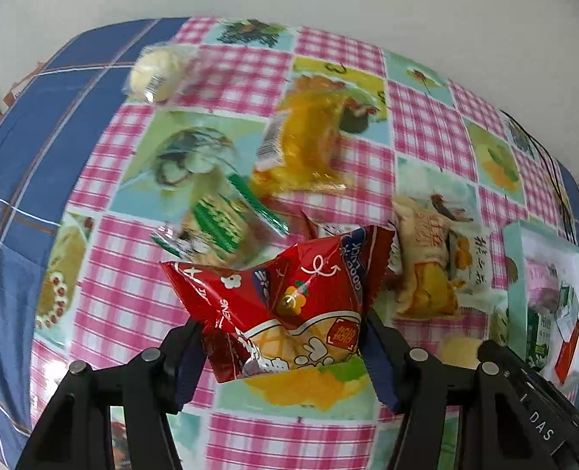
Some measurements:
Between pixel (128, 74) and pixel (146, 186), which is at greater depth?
pixel (128, 74)
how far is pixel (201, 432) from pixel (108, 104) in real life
approximately 12.8 inches
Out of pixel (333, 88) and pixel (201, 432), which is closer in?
pixel (201, 432)
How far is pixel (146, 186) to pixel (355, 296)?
approximately 7.2 inches
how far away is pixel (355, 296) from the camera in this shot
approximately 3.5 inches
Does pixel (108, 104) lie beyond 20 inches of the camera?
no
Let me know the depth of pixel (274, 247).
approximately 7.4 inches
